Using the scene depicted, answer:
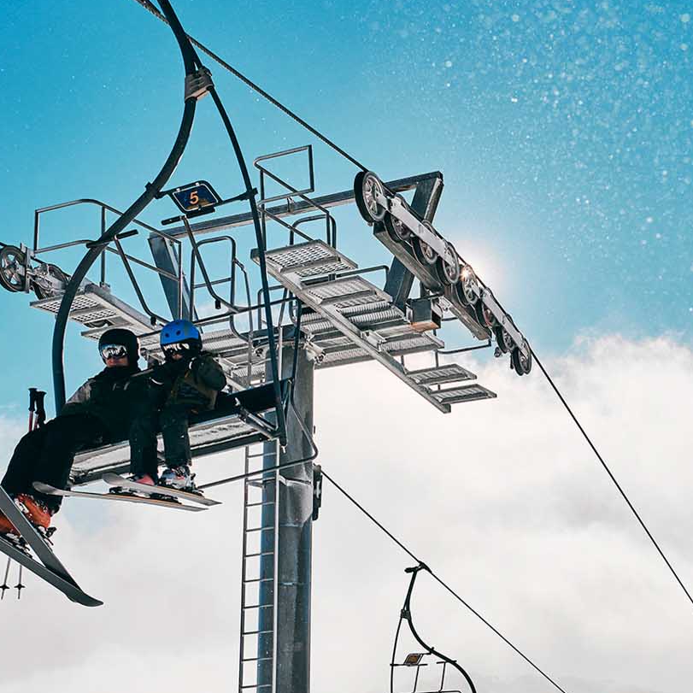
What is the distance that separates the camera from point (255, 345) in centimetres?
1132

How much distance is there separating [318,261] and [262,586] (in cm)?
285

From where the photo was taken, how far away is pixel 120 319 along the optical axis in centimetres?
1170

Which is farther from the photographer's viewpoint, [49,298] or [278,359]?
[49,298]

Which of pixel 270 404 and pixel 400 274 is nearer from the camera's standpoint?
pixel 270 404

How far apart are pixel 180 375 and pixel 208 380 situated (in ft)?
0.70

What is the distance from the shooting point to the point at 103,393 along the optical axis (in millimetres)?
8901

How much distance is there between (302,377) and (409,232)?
1.91 m

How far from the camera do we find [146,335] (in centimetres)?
1176

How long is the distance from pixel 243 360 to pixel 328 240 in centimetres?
175

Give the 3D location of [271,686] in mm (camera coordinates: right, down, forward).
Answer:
(-626, 2832, 9737)

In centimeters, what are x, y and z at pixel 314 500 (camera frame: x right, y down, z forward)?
(-29, 137, 1056)

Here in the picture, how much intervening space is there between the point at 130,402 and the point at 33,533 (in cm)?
127

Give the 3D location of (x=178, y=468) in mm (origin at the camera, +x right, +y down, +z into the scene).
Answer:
(-1213, 880, 8503)

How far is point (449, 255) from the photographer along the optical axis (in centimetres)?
1066

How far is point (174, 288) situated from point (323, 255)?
2402 millimetres

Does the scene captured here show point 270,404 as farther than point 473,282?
No

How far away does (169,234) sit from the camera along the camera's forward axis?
1182 cm

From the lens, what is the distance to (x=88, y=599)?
27.8ft

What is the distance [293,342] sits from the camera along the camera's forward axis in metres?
11.0

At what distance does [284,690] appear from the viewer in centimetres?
983
